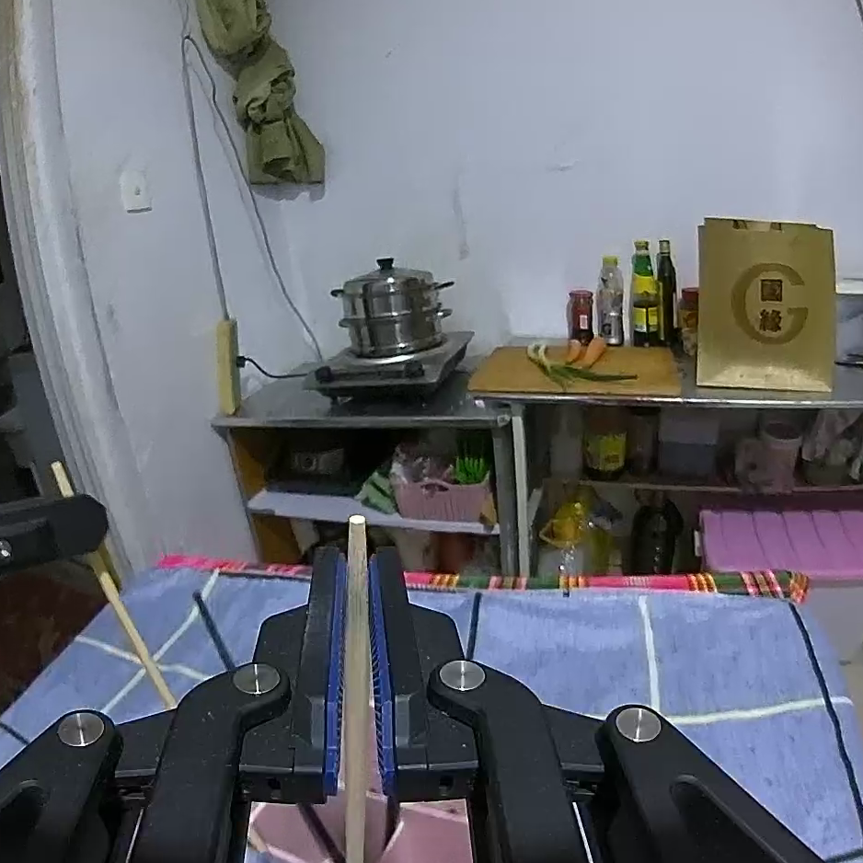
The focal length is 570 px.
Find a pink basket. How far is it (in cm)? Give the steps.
Position in the image: (418, 501)
Edge pixels: (395, 500), (486, 501)
Size in pixels = √((486 − 395)² + (501 − 500)²) = 91 px
Real size ≈ 21.2 cm
Depth = focal length × real size / size in pixels = 570 × 21.2 / 91 = 132.8 cm
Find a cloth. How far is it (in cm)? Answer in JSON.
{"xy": [285, 152], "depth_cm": 147.7}
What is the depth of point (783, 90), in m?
0.923
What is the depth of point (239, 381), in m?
1.455
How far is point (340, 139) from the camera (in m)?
1.511
